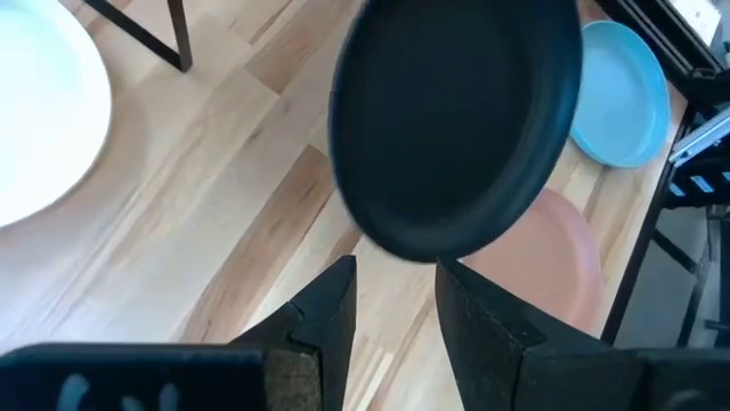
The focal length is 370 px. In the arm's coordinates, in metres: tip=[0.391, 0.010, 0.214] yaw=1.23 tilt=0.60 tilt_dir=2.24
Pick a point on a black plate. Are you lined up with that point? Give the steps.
Black plate: at (454, 95)
Going straight down, the gripper lands at: (290, 267)
Error right in the image ≈ 0.080 m
Error up in the image ≈ 0.109 m
Image right, in the arm's axes = (cos(yaw), sin(yaw)) = (cos(1.23), sin(1.23)) = (0.334, 0.942)
Image up, in the arm's axes = (-sin(yaw), cos(yaw)) = (-0.942, 0.334)
Move = error right × image right + error up × image up = 0.080 × (0.334, 0.942) + 0.109 × (-0.942, 0.334) = (-0.076, 0.112) m
Target = tip + move = (0.391, 0.010) + (-0.076, 0.112) = (0.315, 0.122) m
Distance to move = √((-0.076)² + 0.112²) = 0.135 m
Lined up (within 0.02 m)? 0.135 ≥ 0.02, so no
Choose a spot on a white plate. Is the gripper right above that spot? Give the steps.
White plate: at (54, 79)
Going straight down, the gripper lands at: (290, 267)
Error right in the image ≈ -0.180 m
Error up in the image ≈ 0.138 m
Image right, in the arm's axes = (cos(yaw), sin(yaw)) = (cos(1.23), sin(1.23)) = (0.334, 0.942)
Image up, in the arm's axes = (-sin(yaw), cos(yaw)) = (-0.942, 0.334)
Move = error right × image right + error up × image up = -0.180 × (0.334, 0.942) + 0.138 × (-0.942, 0.334) = (-0.190, -0.123) m
Target = tip + move = (0.391, 0.010) + (-0.190, -0.123) = (0.201, -0.113) m
Distance to move = √((-0.190)² + (-0.123)²) = 0.226 m
Lined up (within 0.02 m)? 0.226 ≥ 0.02, so no
